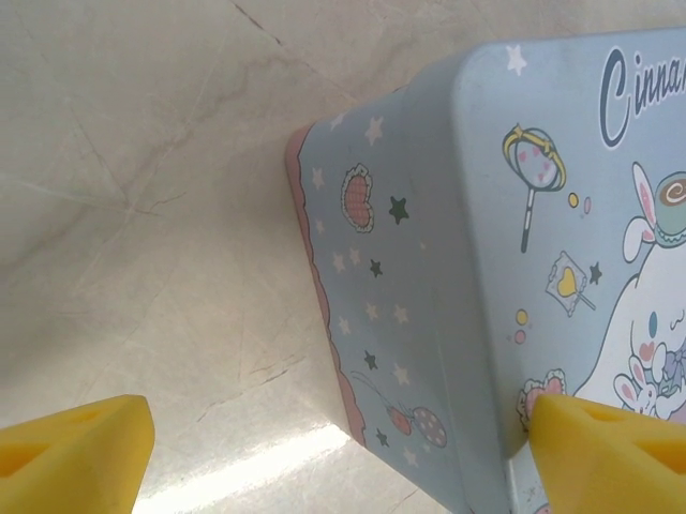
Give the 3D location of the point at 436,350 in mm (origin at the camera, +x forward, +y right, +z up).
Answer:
(97, 23, -21)

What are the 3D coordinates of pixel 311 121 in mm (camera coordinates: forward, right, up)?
(144, -9, 47)

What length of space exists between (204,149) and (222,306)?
4.8 centimetres

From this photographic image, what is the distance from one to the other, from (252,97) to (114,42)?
0.040 metres

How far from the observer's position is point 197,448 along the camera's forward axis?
130 millimetres

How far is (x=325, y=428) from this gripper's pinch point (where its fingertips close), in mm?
68

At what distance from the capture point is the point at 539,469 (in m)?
0.090

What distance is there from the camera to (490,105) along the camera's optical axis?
3.11 inches

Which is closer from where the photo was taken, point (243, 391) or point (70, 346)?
point (70, 346)

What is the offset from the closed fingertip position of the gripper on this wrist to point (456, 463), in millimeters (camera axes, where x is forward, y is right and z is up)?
(10, 29, -15)

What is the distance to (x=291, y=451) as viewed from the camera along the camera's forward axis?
14.8cm

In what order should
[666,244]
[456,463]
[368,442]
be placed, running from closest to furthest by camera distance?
[456,463]
[666,244]
[368,442]

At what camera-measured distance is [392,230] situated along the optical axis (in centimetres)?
9.8

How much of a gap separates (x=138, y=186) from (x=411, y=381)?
91 millimetres

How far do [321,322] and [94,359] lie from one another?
71 mm

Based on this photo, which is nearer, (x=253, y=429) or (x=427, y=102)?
(x=427, y=102)

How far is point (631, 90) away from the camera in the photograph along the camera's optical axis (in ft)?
0.349

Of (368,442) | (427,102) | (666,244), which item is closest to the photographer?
(427,102)

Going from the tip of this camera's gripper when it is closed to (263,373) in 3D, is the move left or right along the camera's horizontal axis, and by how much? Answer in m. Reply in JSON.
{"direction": "left", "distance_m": 0.025}

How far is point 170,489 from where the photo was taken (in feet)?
0.414

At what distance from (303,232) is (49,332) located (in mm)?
77

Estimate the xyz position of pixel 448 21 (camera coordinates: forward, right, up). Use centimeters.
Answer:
(17.5, 4.7, 9.9)

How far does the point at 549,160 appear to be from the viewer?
8.9 cm

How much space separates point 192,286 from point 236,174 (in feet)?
0.122

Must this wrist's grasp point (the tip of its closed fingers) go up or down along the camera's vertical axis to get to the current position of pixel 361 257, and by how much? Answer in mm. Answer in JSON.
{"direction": "up", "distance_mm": 35}

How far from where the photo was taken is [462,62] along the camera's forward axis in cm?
7.7

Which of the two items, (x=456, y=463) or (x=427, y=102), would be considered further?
(x=456, y=463)
